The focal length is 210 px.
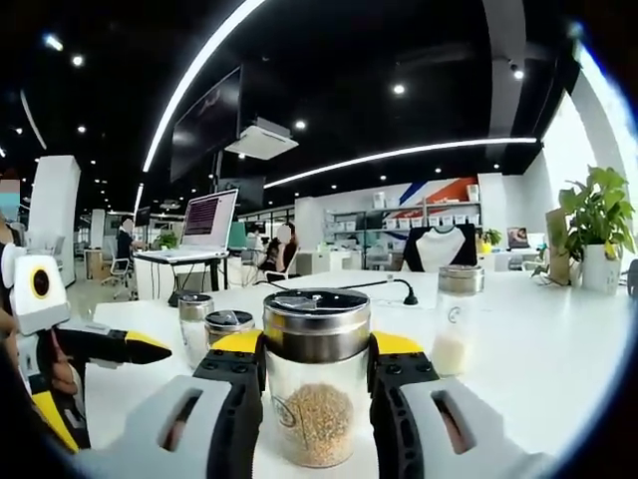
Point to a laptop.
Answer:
(204, 222)

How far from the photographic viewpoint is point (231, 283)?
6.850ft

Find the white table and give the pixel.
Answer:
(538, 359)

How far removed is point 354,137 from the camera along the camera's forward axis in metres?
3.58

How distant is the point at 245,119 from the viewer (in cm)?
268.7

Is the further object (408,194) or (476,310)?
(408,194)

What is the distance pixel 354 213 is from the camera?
17.717 ft

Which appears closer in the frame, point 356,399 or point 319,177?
point 356,399

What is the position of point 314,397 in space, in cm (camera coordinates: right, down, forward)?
(-0.1, 7.5, 7.9)

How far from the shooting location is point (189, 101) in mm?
2179

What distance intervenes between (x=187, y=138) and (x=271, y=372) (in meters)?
1.03

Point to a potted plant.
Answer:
(596, 215)

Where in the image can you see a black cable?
(407, 286)

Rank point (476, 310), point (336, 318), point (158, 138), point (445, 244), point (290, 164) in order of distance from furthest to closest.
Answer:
point (290, 164) → point (158, 138) → point (445, 244) → point (476, 310) → point (336, 318)

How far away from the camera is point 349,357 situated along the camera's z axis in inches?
3.26

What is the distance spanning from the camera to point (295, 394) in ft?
0.27

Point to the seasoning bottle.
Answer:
(317, 424)

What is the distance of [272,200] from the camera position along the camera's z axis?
5.70 metres

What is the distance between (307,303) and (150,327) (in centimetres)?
36.1

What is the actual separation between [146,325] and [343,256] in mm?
3673

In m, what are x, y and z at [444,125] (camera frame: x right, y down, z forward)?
(2.205, -1.983, 2.783)

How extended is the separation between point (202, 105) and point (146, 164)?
3914 millimetres
